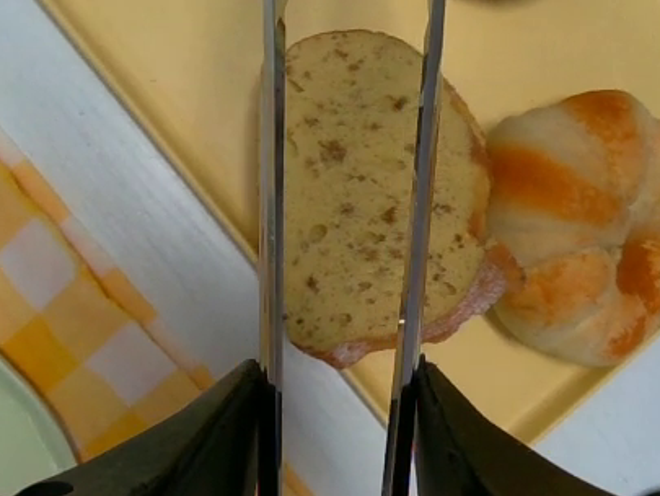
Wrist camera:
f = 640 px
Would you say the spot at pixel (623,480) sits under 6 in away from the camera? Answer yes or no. No.
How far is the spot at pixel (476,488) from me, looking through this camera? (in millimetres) Approx. 72 mm.
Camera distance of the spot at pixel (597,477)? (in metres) Approx. 0.281 m.
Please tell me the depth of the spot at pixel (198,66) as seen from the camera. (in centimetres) Approx. 25.4 cm.
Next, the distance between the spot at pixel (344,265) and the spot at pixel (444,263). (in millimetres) Approx. 34 mm.
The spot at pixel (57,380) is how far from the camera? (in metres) Approx. 0.243 m.
